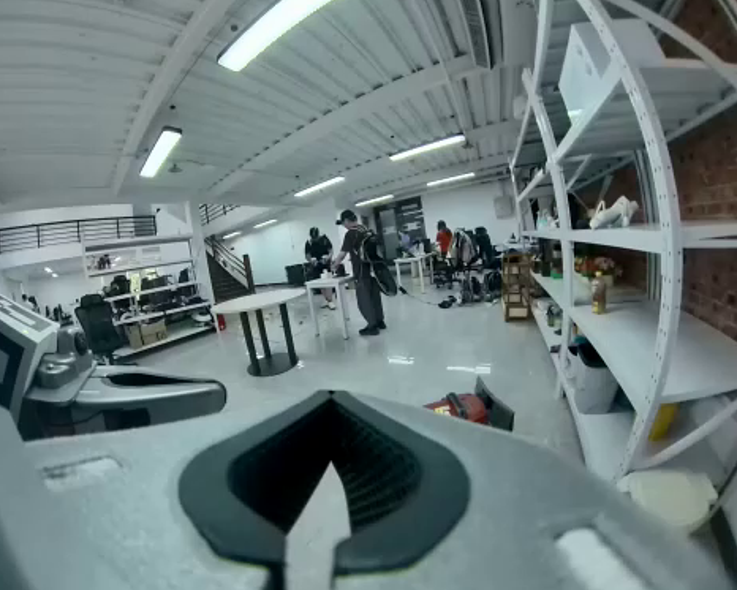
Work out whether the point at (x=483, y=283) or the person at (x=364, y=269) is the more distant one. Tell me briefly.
Farther: the point at (x=483, y=283)
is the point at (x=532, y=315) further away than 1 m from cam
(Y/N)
Y.
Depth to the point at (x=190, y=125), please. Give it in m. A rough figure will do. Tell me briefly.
Roughly 1.9 m from the viewpoint.
